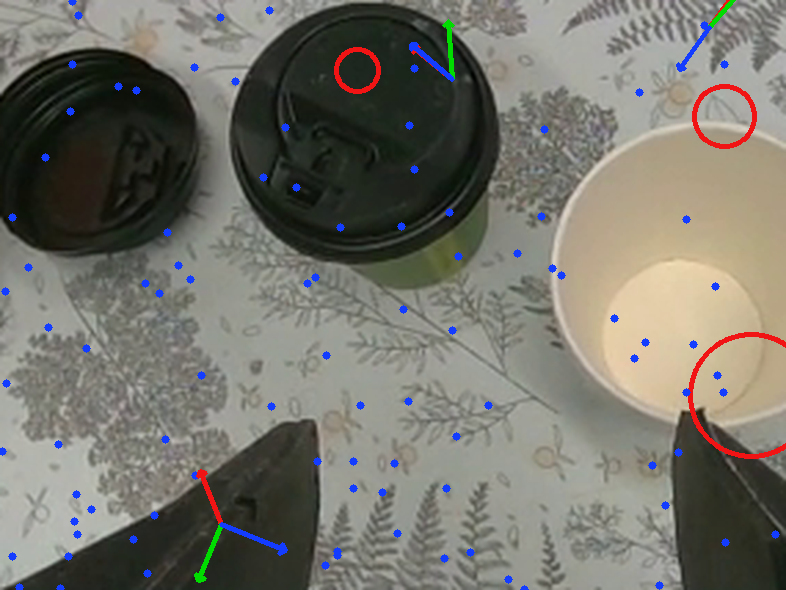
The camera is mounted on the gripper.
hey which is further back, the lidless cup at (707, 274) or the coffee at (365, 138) The lidless cup.
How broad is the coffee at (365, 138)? 3in.
